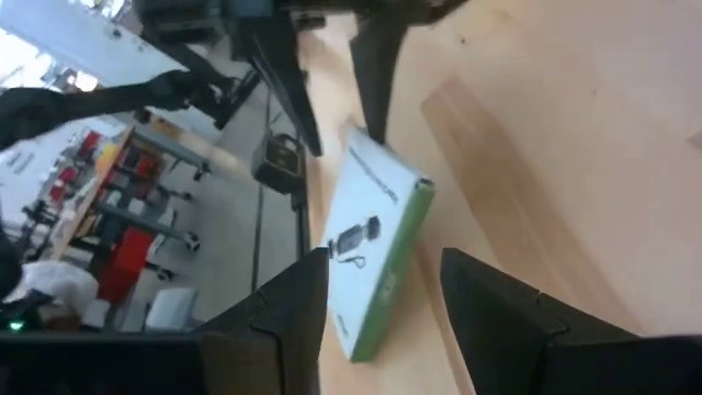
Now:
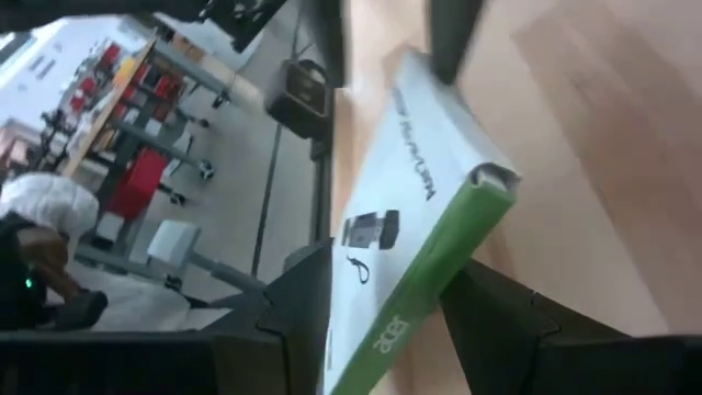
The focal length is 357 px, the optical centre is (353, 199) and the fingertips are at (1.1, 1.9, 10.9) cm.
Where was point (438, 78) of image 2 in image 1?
[375, 141]
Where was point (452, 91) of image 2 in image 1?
[386, 147]
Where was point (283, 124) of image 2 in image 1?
[265, 185]
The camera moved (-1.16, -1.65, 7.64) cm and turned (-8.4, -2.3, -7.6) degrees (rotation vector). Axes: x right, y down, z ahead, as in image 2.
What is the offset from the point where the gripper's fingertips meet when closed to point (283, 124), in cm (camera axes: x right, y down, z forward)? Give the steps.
Same point in image 1: (265, 185)
Lens distortion: small
Corrected for the turn = (265, 185) rotated by (8.4, 2.3, 7.6) degrees = (285, 122)
Parallax in x = 285 - 283 = 2 px, too small to triangulate
Depth by eye ~ 28.1 cm
Right of the camera = (x - centre x) * depth / focal length = (283 - 353) * 28.1 / 357 = -5.5 cm
Down from the camera = (y - centre y) * depth / focal length = (124 - 199) * 28.1 / 357 = -5.9 cm
From the fingertips = (right, down, depth) - fingertips = (-5.5, -5.9, 28.1) - (1.1, 1.9, 10.9) = (-6.6, -7.8, 17.2) cm
Is that point where the fingertips would close? no
